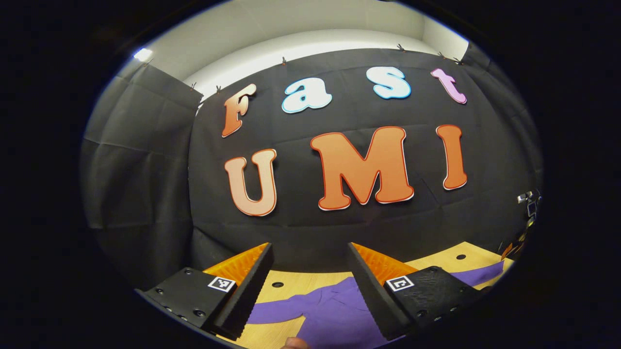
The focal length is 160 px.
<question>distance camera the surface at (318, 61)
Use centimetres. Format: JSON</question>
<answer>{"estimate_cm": 68.6}</answer>
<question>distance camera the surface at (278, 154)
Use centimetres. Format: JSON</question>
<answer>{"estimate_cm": 73.1}</answer>
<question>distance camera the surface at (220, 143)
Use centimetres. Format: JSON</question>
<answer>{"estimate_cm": 88.2}</answer>
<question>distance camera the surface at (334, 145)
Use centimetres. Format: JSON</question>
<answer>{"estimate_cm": 64.0}</answer>
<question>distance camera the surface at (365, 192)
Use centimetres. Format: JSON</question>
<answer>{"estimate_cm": 59.8}</answer>
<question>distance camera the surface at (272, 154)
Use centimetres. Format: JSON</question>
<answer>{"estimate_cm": 72.3}</answer>
